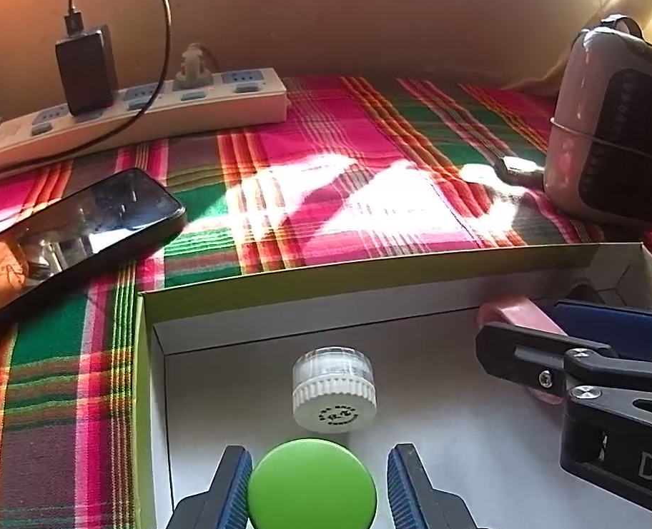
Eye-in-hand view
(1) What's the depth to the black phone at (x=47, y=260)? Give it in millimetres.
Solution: 191 millimetres
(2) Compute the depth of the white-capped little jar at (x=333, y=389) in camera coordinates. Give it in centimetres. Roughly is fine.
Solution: 13 centimetres
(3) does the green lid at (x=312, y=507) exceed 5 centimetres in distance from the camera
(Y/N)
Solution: Y
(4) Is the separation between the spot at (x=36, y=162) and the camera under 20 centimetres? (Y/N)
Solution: N
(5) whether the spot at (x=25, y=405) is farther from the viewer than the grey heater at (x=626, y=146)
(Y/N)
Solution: N
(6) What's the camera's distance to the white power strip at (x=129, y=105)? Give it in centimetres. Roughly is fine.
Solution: 30 centimetres
